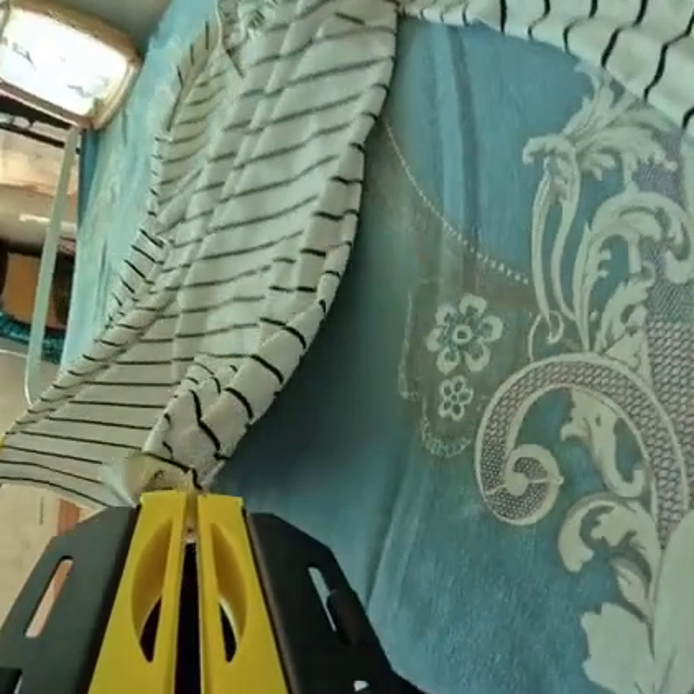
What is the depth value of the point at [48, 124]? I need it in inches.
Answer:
Somewhere near 48.9 in.
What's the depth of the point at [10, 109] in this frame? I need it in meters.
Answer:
That's 1.156 m.
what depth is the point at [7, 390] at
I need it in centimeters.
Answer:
268.9 cm from the camera.
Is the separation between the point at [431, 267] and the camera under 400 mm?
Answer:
yes
